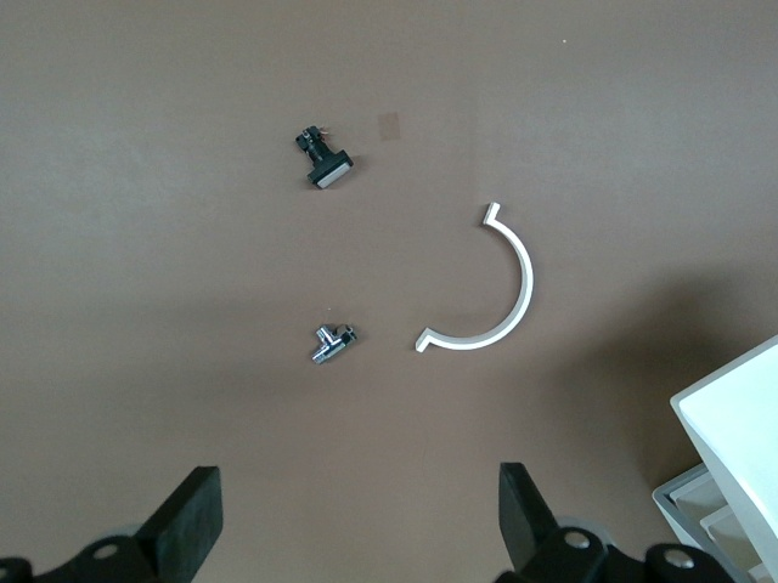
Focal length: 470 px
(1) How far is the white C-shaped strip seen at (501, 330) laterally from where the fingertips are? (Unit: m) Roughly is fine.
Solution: right 0.14
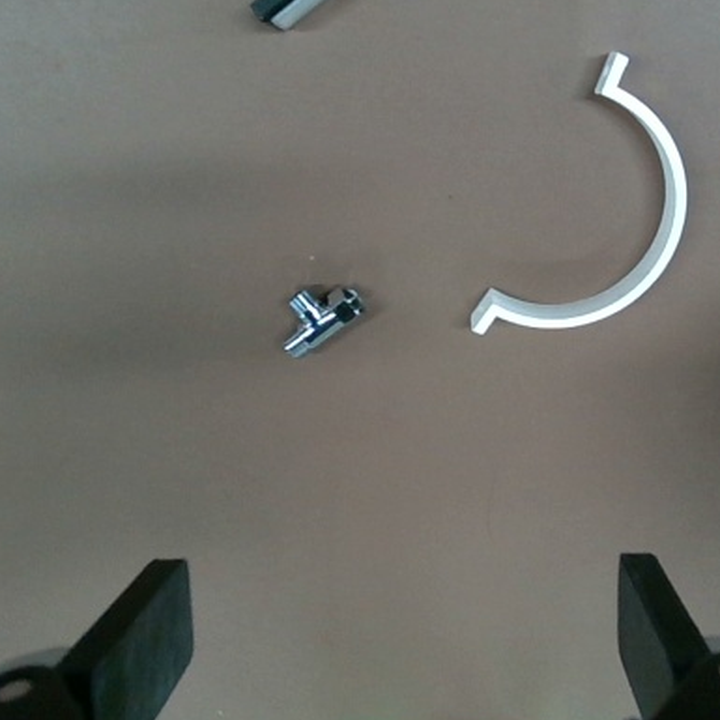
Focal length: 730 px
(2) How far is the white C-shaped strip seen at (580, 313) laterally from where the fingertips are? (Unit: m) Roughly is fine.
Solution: right 0.09
